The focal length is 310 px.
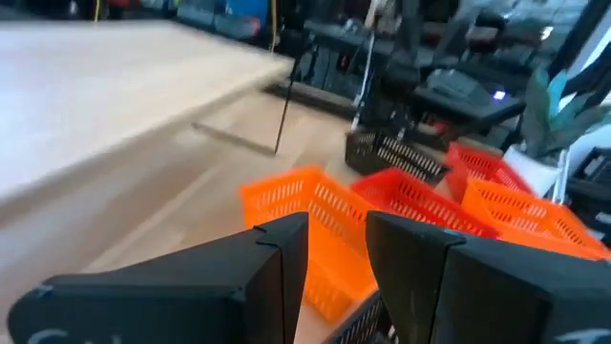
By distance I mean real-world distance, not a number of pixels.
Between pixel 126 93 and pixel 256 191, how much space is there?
15.0 cm

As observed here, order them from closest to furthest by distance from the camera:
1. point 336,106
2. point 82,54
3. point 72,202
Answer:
point 82,54 < point 72,202 < point 336,106

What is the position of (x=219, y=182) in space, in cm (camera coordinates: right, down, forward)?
(-11.1, 0.9, 38.7)

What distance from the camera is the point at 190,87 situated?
0.241 metres

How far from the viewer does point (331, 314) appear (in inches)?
10.00

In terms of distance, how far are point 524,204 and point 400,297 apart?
514 mm

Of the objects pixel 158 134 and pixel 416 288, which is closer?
pixel 416 288

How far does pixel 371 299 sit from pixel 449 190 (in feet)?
1.272

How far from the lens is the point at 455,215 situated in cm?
37.9

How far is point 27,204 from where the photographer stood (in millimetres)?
113

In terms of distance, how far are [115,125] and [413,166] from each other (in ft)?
1.569

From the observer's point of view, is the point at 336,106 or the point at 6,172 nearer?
the point at 6,172

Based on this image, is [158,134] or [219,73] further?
[219,73]

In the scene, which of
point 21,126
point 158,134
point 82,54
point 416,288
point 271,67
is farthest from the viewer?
point 271,67

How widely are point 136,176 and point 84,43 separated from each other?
14.5 cm

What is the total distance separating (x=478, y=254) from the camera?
0.054 metres

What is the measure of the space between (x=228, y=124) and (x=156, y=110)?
352 mm

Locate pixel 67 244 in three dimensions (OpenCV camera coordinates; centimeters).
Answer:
(-19.9, 5.7, 25.3)

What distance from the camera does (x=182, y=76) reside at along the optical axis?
0.258 m

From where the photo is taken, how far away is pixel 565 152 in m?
0.626

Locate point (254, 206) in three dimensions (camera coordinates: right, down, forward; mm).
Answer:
(-52, 30, 298)

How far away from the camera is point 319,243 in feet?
1.126

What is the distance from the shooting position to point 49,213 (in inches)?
10.80
